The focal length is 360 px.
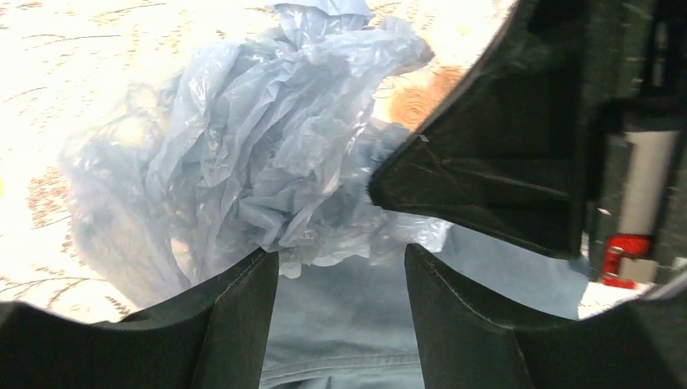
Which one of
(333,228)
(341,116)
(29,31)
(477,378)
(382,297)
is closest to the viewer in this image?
(477,378)

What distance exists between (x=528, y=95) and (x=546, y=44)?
16 millimetres

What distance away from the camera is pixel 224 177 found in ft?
0.469

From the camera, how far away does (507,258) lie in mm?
238

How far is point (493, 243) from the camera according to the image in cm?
24.2

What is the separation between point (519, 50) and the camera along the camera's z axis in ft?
0.281

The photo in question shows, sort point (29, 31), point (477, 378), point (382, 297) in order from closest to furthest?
point (477, 378) → point (382, 297) → point (29, 31)

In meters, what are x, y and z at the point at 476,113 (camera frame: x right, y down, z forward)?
(0.040, -0.024, 0.107)

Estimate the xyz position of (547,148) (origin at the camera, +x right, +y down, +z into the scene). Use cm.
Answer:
(5.9, -1.3, 10.3)

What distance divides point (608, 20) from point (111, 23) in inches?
13.01

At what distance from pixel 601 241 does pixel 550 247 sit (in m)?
0.021

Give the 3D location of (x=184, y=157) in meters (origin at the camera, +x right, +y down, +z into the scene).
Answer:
(-0.063, -0.015, 0.144)

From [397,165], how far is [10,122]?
1.002 feet

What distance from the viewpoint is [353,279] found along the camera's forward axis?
0.806 ft

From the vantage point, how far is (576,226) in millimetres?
102

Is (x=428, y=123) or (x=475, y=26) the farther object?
(x=475, y=26)

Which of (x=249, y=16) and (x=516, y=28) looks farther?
(x=249, y=16)

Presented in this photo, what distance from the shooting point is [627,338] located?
0.036m

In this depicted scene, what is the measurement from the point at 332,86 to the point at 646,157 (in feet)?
0.313

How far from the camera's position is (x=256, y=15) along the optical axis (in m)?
0.292

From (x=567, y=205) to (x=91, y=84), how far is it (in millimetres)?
325

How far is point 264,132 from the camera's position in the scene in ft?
0.454

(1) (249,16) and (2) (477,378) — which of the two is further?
(1) (249,16)
